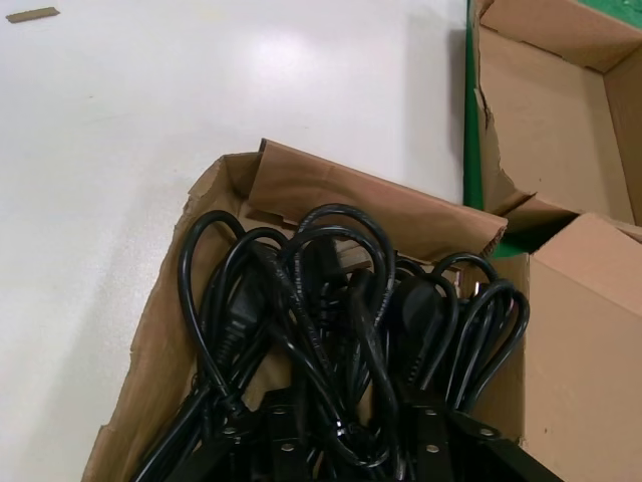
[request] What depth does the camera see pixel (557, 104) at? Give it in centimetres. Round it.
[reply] approx. 41cm
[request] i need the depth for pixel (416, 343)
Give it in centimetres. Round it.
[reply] approx. 23cm
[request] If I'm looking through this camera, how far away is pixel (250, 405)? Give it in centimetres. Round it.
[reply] approx. 23cm
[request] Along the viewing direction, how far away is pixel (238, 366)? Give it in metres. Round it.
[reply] approx. 0.22m
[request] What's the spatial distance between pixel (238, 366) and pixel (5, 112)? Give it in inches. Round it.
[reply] approx. 9in
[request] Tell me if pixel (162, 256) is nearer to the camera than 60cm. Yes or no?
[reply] yes
